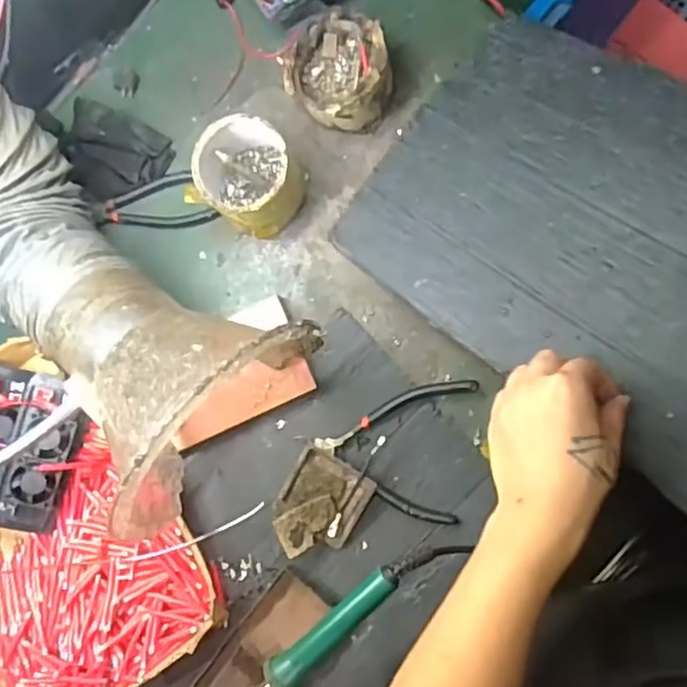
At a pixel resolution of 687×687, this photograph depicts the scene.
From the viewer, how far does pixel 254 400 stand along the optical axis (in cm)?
59.6

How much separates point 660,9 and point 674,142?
60.8 centimetres

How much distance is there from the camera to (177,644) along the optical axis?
1.932 feet

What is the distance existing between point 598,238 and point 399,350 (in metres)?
0.189

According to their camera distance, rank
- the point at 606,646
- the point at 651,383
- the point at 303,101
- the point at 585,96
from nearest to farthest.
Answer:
the point at 606,646, the point at 651,383, the point at 585,96, the point at 303,101

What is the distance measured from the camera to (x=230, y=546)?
61.2 cm

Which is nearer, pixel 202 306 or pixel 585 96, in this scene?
pixel 585 96

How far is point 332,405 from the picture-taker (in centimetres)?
60.3

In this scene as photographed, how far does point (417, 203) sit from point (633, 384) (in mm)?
235

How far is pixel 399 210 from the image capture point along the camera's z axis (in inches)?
23.43

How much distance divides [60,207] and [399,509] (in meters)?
0.379

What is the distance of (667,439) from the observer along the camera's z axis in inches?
18.35

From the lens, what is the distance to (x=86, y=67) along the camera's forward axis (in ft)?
2.148

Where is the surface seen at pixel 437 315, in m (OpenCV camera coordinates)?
(0.080, -0.023, 0.569)

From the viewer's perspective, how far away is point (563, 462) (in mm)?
401

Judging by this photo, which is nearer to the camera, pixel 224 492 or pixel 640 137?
pixel 640 137

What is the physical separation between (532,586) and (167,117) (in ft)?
1.691

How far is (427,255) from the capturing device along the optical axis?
22.86 inches

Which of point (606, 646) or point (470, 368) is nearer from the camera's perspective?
point (606, 646)

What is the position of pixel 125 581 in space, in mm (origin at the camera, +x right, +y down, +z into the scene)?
(-192, 210, 599)

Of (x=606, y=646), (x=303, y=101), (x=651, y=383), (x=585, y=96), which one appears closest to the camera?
(x=606, y=646)

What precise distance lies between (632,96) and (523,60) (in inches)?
4.00

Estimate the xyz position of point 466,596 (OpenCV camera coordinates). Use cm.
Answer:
(7.0, 14.5, 38.4)
